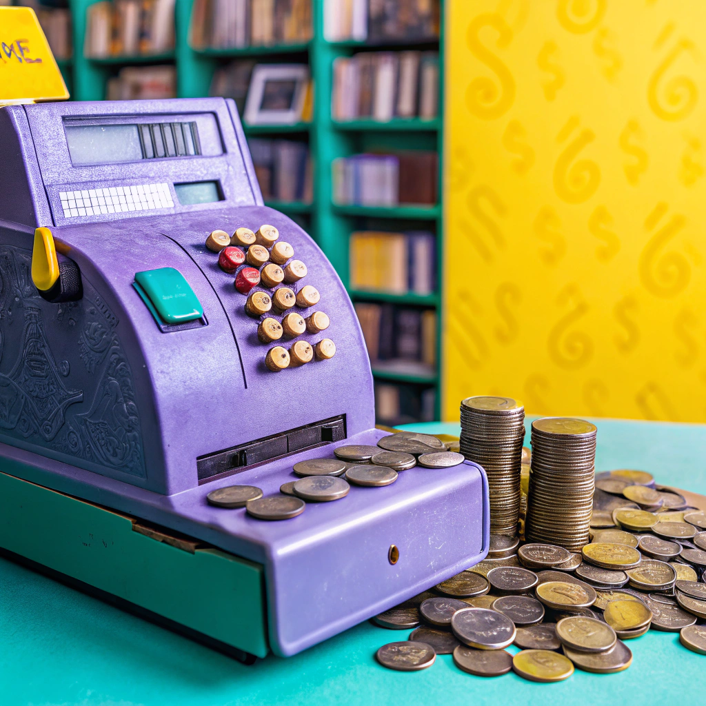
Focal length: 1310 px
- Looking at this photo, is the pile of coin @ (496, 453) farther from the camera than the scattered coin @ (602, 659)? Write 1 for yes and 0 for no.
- 1
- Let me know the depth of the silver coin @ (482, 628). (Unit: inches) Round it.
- approximately 19 inches
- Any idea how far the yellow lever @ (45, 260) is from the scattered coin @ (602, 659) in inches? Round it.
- approximately 10 inches
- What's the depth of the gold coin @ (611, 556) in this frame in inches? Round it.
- approximately 21 inches
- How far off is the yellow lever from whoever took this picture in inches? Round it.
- approximately 20 inches
